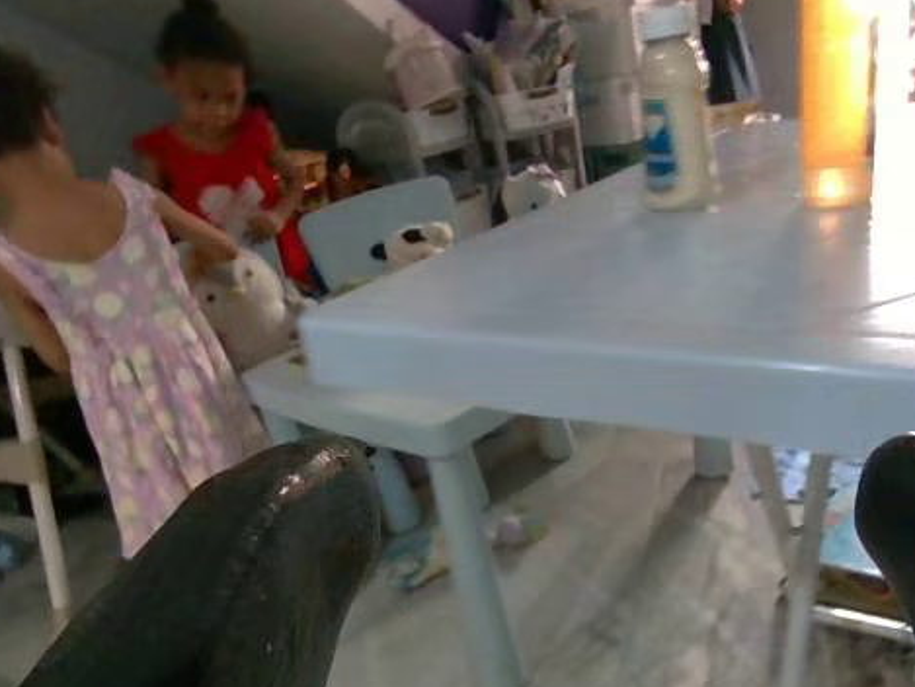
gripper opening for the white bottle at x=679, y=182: 4.7 cm
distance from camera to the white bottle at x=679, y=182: 60.1 cm
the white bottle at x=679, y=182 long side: 14.0 cm
